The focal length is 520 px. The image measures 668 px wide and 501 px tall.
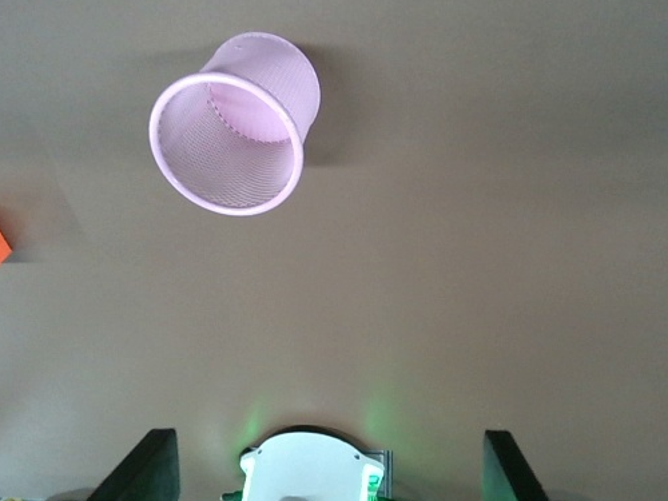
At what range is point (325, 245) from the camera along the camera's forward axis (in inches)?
17.97

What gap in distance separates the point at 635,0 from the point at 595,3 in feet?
0.078

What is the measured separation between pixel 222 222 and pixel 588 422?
0.450m

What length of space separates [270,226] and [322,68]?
14.5 centimetres

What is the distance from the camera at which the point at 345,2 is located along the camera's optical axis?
33.8 cm

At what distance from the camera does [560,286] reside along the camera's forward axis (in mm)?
450

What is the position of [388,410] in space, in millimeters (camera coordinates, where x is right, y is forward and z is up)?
(62, 587, -184)

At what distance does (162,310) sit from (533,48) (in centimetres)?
41.1

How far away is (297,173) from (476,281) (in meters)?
0.220

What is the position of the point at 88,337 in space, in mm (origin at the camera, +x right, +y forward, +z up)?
(-266, 574, -95)

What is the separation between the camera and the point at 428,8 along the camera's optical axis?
333mm

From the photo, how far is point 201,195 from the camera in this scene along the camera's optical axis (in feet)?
1.100

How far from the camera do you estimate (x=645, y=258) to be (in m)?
0.421

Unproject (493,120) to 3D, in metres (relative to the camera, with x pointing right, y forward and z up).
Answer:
(0.115, 0.370, 0.093)

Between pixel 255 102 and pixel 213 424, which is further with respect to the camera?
pixel 213 424

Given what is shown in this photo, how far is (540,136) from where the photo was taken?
14.64 inches

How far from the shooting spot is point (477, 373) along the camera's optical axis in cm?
53.1

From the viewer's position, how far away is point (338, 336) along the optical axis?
1.716 feet

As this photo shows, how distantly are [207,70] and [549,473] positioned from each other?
60.7 cm

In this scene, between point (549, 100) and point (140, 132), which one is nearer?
point (549, 100)

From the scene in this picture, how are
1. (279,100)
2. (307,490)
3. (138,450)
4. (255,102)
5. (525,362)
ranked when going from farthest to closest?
1. (307,490)
2. (525,362)
3. (255,102)
4. (279,100)
5. (138,450)

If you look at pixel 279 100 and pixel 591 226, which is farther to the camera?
pixel 591 226

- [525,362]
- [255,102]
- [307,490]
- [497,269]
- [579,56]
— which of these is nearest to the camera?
[579,56]
